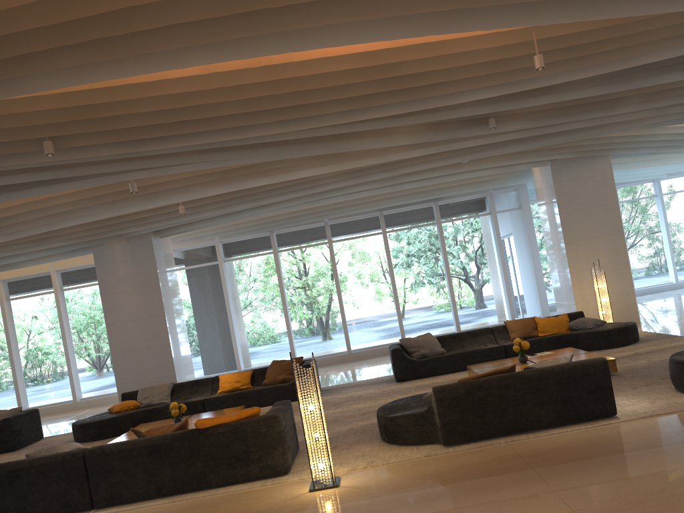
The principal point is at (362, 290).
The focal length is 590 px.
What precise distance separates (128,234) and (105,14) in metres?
8.07

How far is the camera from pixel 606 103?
8.42m

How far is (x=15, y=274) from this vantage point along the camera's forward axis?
14653 millimetres

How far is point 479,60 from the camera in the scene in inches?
245

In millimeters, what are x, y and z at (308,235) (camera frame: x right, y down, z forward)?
(-1361, -1386, 14866)

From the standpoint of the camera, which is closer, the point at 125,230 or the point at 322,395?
the point at 322,395

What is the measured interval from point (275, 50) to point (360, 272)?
10422 millimetres

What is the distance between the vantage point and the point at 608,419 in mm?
5555

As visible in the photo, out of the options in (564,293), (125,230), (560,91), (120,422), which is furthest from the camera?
(564,293)

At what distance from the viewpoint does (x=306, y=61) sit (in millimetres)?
5936

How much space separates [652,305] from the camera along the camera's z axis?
15.0 m

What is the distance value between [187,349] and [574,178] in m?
9.10

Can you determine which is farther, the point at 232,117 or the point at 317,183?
the point at 317,183

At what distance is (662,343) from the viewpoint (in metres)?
9.16

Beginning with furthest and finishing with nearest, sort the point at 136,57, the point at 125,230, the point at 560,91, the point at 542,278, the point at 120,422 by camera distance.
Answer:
the point at 542,278 → the point at 125,230 → the point at 120,422 → the point at 560,91 → the point at 136,57

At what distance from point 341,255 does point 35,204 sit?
7.32m

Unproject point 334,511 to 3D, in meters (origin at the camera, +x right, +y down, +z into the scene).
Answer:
(-0.21, 1.66, 4.47)

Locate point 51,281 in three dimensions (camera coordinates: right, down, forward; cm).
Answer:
(-780, -23, 1487)

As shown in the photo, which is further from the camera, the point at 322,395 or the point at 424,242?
the point at 424,242

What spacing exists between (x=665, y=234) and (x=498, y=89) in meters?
14.3

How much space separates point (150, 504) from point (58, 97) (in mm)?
3926

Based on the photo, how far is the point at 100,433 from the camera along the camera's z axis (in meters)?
9.44

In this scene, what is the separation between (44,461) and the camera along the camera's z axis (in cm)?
558
